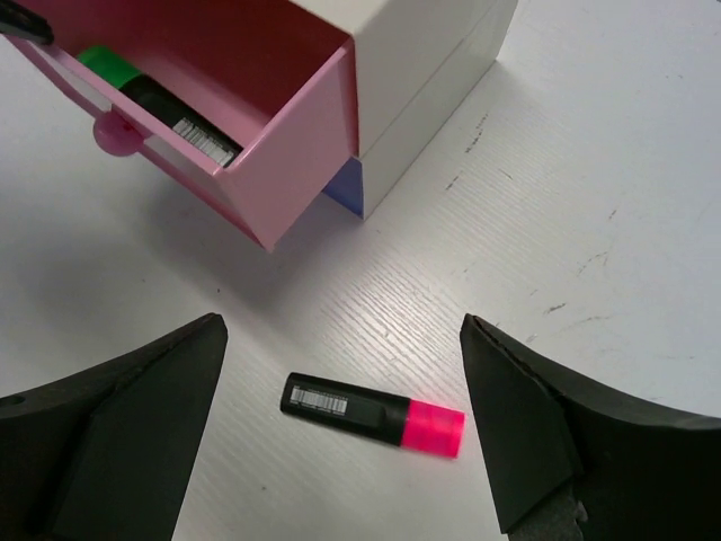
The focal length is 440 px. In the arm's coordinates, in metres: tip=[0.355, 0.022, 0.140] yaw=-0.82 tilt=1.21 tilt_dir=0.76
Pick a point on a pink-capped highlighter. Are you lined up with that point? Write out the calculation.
Pink-capped highlighter: at (372, 411)
Where the gripper would land if lowered straight down: (354, 370)
Gap right in the picture ≈ 0.011 m
Gap up in the picture ≈ -0.025 m
Picture right, in the arm's axes = (cos(yaw), sin(yaw)) = (cos(-0.82), sin(-0.82)) = (0.682, -0.731)
Picture up, in the arm's axes = (-sin(yaw), cos(yaw)) = (0.731, 0.682)
Move = gap right × picture right + gap up × picture up = 0.011 × (0.682, -0.731) + (-0.025) × (0.731, 0.682) = (-0.011, -0.025) m
Goal = tip + move = (0.355, 0.022) + (-0.011, -0.025) = (0.344, -0.003) m
Distance to move = √((-0.011)² + (-0.025)²) = 0.027 m
Lined up (within 0.02 m)? 0.027 ≥ 0.02, so no
